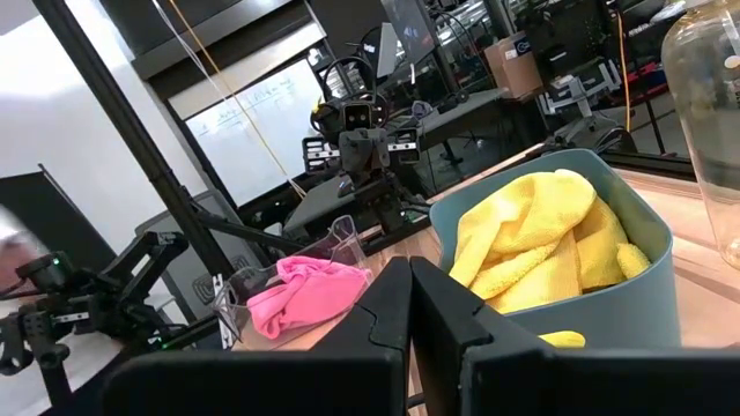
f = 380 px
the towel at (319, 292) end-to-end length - 0.188m
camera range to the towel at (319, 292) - 0.584m
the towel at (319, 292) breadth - 0.119m
